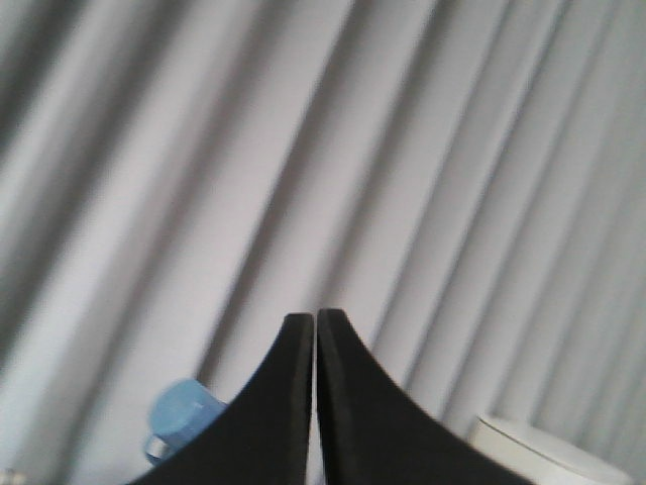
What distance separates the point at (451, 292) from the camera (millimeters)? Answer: 899 millimeters
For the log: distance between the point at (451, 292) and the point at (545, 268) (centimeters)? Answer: 20.8 centimeters
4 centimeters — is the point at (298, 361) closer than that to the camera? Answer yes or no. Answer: no
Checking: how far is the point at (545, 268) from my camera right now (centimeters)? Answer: 95.9 centimeters
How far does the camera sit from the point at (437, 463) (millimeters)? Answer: 62 millimeters
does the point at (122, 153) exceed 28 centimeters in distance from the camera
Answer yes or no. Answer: yes
